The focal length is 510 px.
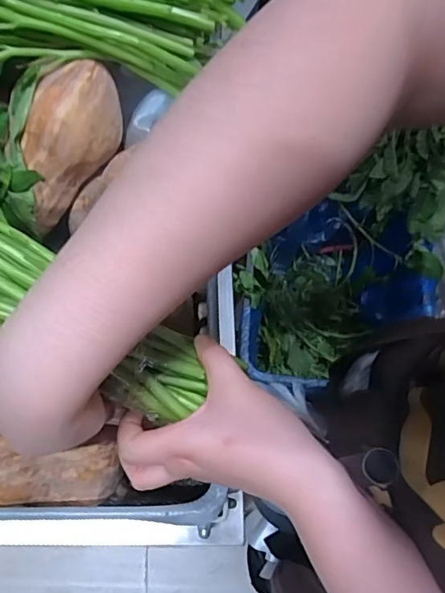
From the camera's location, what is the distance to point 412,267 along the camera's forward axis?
98.9cm

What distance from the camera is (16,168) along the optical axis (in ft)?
1.326

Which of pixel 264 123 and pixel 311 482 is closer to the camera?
pixel 264 123

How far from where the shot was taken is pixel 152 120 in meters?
0.423

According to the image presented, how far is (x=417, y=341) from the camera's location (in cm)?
46.6

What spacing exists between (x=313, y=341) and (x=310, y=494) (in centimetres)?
91.4

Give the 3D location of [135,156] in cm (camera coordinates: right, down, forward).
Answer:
(-3.6, -5.7, 20.9)

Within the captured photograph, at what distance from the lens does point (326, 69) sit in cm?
18.3

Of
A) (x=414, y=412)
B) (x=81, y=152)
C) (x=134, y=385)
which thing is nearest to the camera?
(x=134, y=385)

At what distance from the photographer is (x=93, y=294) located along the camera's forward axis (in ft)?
0.648

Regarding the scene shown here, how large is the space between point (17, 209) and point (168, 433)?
0.235 metres

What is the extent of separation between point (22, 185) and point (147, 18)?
165mm

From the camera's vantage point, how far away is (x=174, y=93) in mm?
431

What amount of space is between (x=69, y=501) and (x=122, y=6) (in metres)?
0.379

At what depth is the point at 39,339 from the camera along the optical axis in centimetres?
20.3

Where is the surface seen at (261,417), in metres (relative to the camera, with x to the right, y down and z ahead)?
(0.021, 0.068, 0.282)

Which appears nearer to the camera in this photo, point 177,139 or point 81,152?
point 177,139

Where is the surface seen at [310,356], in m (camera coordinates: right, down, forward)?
(0.193, 0.137, 1.155)

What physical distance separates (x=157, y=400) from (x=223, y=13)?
35.2 cm

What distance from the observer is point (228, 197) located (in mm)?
193

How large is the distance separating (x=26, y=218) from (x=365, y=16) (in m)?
0.311

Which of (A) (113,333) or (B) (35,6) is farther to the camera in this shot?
(B) (35,6)

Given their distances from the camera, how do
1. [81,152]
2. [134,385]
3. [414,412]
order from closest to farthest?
[134,385] → [414,412] → [81,152]
